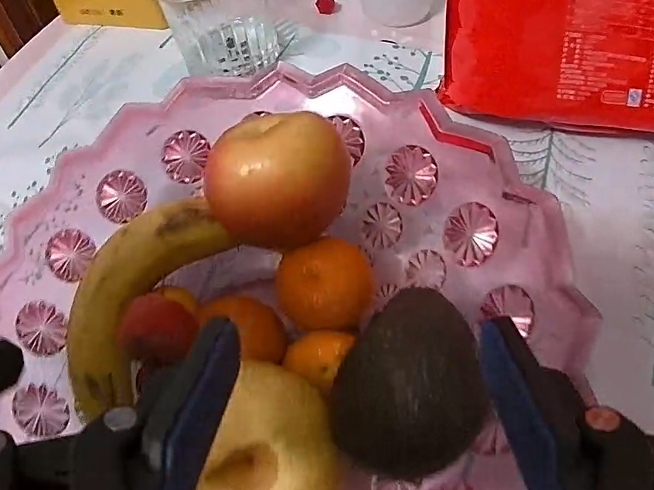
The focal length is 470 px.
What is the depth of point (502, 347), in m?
0.102
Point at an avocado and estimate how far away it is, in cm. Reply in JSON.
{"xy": [407, 406], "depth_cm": 14.1}
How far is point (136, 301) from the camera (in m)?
0.183
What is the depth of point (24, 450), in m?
0.063
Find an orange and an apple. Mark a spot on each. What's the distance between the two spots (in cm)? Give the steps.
Orange: pixel (325, 284), depth: about 20.7 cm
Apple: pixel (278, 172), depth: about 18.9 cm
Offset across the image: about 5.1 cm
Depth offset = 20.7 - 18.9 = 1.8 cm
Distance = sqrt(offset across the image^2 + depth offset^2) = sqrt(5.1^2 + 1.8^2) = 5.4 cm
